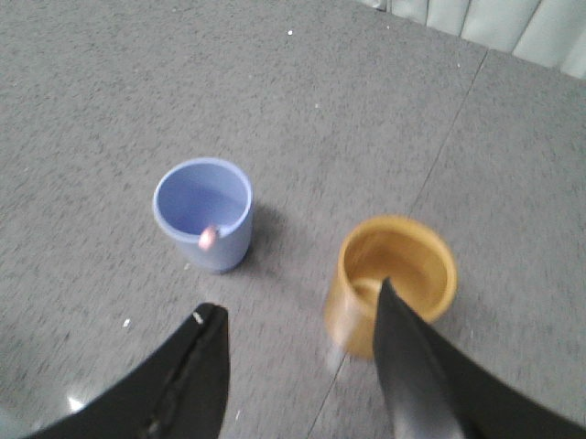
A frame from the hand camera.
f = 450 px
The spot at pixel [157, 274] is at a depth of 44.1cm.
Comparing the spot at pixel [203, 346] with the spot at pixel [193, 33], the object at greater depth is the spot at pixel [193, 33].
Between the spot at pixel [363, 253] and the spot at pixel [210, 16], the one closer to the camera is the spot at pixel [363, 253].
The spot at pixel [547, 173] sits 50.8cm from the camera.
